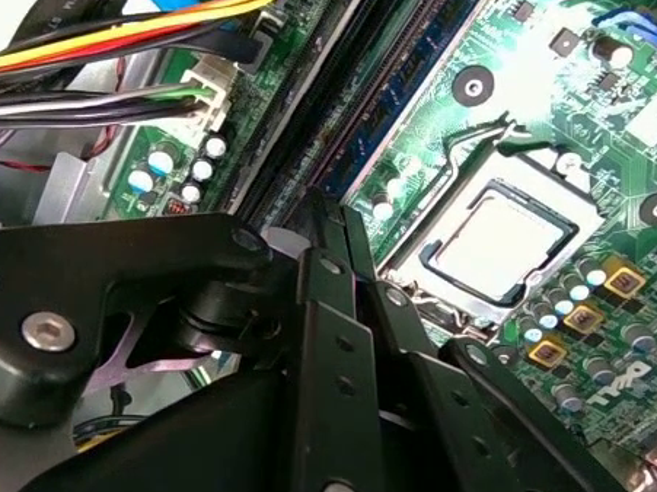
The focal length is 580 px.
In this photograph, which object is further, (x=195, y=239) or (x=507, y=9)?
(x=507, y=9)

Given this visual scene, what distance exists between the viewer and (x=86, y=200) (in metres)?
0.20

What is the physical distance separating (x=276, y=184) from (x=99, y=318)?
0.354 ft

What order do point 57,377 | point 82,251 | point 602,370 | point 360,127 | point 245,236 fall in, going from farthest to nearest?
point 602,370 → point 360,127 → point 245,236 → point 82,251 → point 57,377

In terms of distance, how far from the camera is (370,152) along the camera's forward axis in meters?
0.18

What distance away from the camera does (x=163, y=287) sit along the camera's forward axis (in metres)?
0.10

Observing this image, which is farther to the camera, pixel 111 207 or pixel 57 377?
pixel 111 207

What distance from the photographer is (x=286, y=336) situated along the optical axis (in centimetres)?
10.5

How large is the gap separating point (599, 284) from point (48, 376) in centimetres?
18.0

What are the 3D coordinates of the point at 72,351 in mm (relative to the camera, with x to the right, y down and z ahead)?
(-33, 14, 72)

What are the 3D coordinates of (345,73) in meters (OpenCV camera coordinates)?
(0.005, -0.049, 0.166)

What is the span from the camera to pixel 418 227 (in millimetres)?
192

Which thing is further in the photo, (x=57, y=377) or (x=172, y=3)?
(x=172, y=3)

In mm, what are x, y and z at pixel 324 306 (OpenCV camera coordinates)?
(-1, 11, 104)

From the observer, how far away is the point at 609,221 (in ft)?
0.64

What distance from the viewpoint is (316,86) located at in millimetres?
167

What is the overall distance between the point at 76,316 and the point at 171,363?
0.04 meters

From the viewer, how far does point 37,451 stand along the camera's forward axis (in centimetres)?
6.9

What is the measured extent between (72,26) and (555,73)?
12.9cm

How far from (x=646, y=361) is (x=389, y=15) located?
0.16m

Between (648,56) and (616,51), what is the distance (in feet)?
0.05

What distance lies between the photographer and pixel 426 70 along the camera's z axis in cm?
16.7

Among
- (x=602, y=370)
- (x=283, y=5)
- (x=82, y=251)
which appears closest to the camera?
(x=82, y=251)
